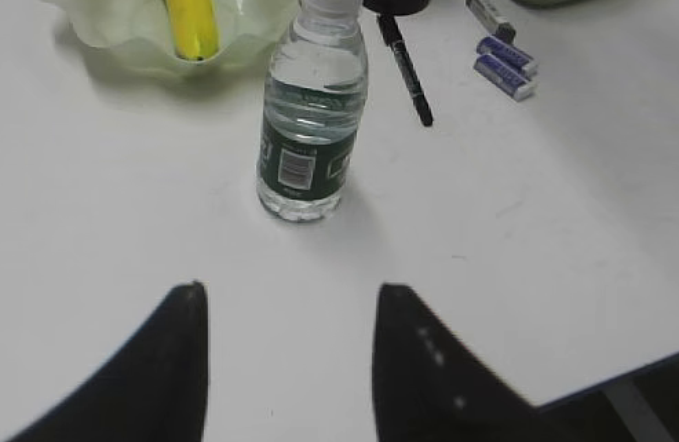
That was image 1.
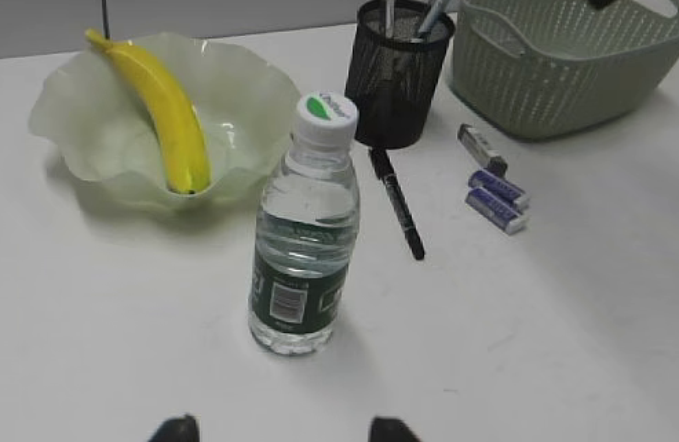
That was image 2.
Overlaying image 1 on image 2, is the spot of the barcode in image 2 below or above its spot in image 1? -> below
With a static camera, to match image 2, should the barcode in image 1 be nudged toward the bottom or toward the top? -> toward the bottom
